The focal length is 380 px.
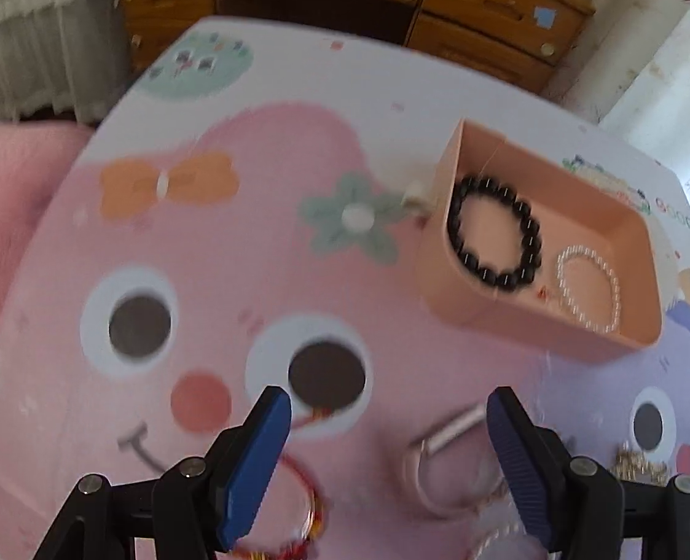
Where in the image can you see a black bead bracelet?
(494, 234)

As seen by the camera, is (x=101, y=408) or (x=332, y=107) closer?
(x=101, y=408)

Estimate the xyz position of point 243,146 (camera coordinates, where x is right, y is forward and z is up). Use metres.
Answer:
(-0.078, 0.264, 0.099)

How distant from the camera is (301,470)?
17.6 centimetres

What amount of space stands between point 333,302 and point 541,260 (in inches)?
6.27

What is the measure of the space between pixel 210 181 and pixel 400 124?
16.2cm

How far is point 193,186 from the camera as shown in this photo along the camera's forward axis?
0.243 meters

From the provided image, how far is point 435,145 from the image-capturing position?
0.294 meters

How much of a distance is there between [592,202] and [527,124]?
129 millimetres

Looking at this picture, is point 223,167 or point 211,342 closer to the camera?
point 211,342

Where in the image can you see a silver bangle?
(450, 466)

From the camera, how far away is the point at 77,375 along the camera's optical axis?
177mm

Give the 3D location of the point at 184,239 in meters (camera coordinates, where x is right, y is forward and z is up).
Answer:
(-0.103, 0.225, 0.026)

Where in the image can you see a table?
[50,393]

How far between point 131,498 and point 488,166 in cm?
28.7

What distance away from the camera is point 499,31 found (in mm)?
645

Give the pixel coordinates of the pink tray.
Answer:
[523, 320]

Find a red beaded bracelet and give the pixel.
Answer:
[290,523]

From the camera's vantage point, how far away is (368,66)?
33.3cm

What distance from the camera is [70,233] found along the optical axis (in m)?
0.214

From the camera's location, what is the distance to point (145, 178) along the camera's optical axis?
24.1 cm

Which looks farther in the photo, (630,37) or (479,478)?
(630,37)

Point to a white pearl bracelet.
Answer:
(587,288)
